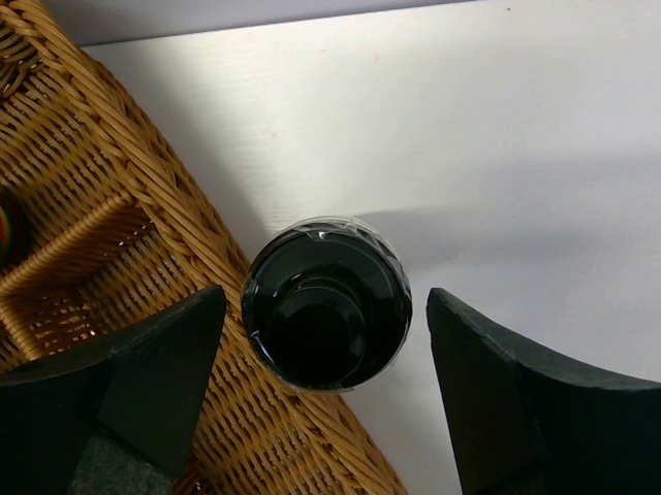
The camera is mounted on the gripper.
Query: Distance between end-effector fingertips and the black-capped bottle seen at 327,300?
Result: 48 mm.
